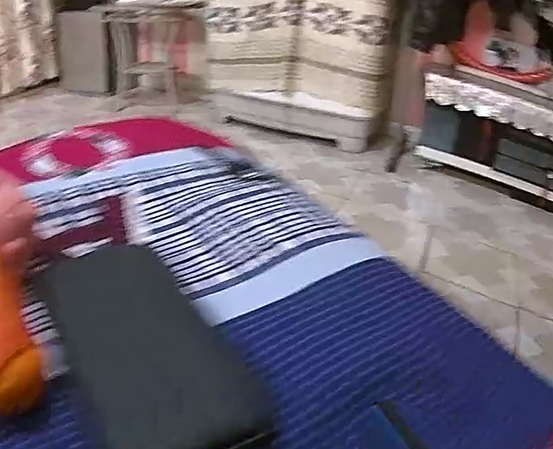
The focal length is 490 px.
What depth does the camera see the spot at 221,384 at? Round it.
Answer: 21 cm
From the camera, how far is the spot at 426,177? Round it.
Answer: 192 cm
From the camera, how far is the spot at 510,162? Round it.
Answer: 184 cm
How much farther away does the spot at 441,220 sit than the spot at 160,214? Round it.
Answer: 125 cm
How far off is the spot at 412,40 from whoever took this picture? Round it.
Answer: 171 cm
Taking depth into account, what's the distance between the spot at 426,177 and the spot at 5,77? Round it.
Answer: 228 cm
